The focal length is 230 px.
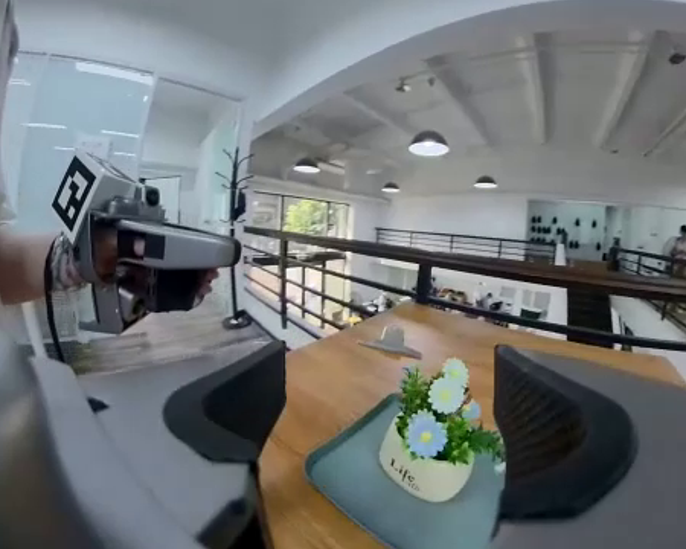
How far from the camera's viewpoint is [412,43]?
0.854 m

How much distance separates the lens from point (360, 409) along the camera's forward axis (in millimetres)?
415

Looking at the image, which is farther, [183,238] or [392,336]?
[392,336]

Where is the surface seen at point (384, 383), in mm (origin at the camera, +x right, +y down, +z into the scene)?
(84, 239, 484)

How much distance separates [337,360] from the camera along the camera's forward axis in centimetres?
57.2

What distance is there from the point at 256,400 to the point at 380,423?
37.5 cm

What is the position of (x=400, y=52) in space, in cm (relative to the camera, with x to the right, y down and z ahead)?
(28.0, -127.8, 94.7)

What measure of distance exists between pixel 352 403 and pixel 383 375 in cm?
10.9

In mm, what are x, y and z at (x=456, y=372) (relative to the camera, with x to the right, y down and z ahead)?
(128, 119, 244)

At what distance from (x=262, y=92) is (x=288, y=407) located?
2.975 meters

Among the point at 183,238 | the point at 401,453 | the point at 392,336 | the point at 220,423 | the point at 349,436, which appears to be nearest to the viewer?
the point at 220,423

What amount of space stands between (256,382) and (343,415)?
0.392 meters

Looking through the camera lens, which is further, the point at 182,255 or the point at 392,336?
the point at 392,336

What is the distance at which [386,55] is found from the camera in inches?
39.41

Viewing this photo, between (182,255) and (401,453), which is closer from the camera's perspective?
(182,255)

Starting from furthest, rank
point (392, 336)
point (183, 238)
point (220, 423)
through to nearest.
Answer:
point (392, 336)
point (183, 238)
point (220, 423)

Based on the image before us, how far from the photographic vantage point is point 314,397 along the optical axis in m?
0.447

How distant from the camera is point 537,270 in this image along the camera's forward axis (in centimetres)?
66.7

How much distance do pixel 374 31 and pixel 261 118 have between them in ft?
5.129

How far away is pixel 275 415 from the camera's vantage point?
85mm

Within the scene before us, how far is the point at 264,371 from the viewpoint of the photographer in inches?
3.25

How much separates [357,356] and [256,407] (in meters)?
0.547

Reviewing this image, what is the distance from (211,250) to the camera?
0.559ft
